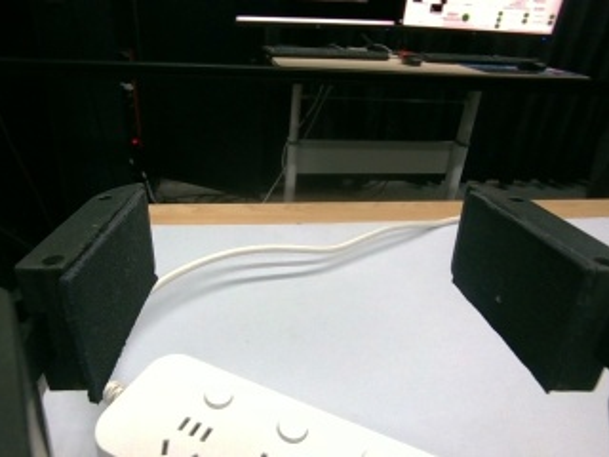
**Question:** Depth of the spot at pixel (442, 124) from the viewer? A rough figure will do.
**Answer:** approx. 243cm

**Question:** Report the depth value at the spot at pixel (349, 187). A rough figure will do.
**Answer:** approx. 247cm

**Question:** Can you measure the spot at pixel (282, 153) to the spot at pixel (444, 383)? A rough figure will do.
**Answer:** approx. 202cm

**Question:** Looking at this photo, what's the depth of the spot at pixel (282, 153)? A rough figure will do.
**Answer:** approx. 223cm

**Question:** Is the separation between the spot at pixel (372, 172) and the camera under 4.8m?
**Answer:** yes

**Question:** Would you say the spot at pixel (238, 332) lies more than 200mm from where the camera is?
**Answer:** yes

